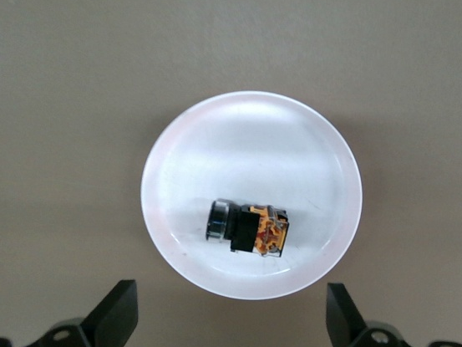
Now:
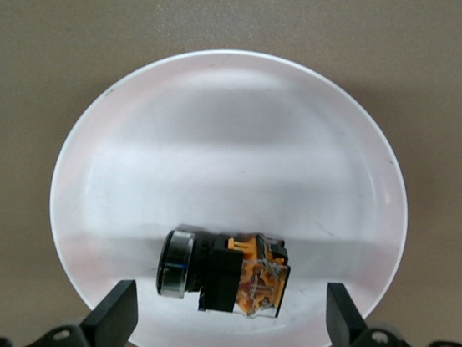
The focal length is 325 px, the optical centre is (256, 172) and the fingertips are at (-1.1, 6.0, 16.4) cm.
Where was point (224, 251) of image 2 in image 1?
[248, 212]
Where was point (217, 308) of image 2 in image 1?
[242, 249]
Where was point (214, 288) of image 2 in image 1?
[241, 235]
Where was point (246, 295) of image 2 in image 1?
[261, 241]
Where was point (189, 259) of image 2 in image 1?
[226, 218]
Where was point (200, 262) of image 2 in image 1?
[233, 219]
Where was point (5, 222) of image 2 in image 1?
[105, 195]
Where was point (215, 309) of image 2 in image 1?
[241, 250]
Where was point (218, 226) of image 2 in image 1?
[243, 200]
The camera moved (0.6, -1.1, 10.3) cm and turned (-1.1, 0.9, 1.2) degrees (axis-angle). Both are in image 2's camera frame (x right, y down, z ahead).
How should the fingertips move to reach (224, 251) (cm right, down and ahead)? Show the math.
In image 1: (248, 212)
Lens distortion: small
With the camera's turn undone = (248, 212) rotated by (1.1, -0.9, -1.2) degrees = (244, 206)
Disparity in y = 206 − 251 = -45 px
Pixels from centre = 206 − 172 = 34 px
Depth = (focal length × move down − pixels from centre × move ahead) / disparity = (325 × (-1.1) − 34 × 10.3) / (-45) = (-357.5 − 350.2) / (-45) = -707.7 / (-45) = 15.7 cm
Right of the camera = (x − centre x) × depth / focal length = (224 − 256) × 15.7 / 325 = -1.5 cm
Down from the camera = (y − centre y) × depth / focal length = (251 − 172) × 15.7 / 325 = 3.8 cm
Offset = (right, down, depth) − fingertips = (-1.5, 3.8, 15.7) − (-1.1, 6.0, 16.4) = (-0.4, -2.2, -0.7) cm
Between the fingers? no
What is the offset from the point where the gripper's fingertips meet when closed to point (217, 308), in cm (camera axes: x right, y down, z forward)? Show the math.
In image 1: (242, 249)
Lens distortion: small
With the camera's turn undone = (242, 249) rotated by (1.1, -0.9, -1.2) degrees = (238, 243)
Disparity in y = 243 − 308 = -65 px
Pixels from centre = 243 − 172 = 71 px
Depth = (focal length × move down − pixels from centre × move ahead) / disparity = (325 × (-1.1) − 71 × 10.3) / (-65) = (-357.5 − 731.3) / (-65) = -1088.8 / (-65) = 16.8 cm
Right of the camera = (x − centre x) × depth / focal length = (217 − 256) × 16.8 / 325 = -2.0 cm
Down from the camera = (y − centre y) × depth / focal length = (308 − 172) × 16.8 / 325 = 7.0 cm
Offset = (right, down, depth) − fingertips = (-2.0, 7.0, 16.8) − (-1.1, 6.0, 16.4) = (-0.9, 1.0, 0.4) cm
Between the fingers? maybe
